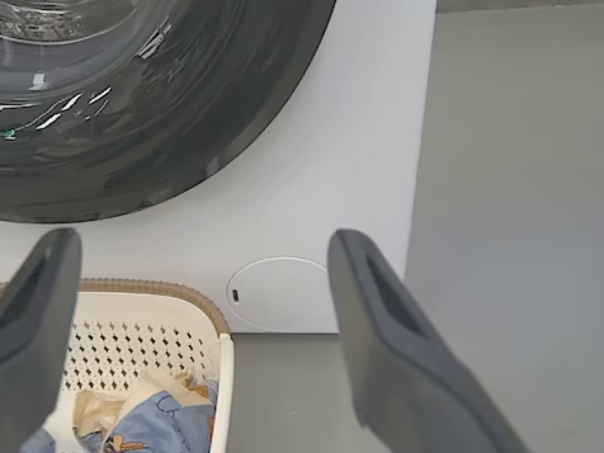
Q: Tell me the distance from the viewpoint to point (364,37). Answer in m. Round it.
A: The depth is 0.41 m.
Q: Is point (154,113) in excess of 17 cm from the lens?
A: yes
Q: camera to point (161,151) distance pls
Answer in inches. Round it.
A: Close to 17 in.
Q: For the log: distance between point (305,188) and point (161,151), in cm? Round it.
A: That's roughly 13 cm.
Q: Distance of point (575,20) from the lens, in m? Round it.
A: It's about 1.15 m away.
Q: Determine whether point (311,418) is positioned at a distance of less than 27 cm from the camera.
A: no
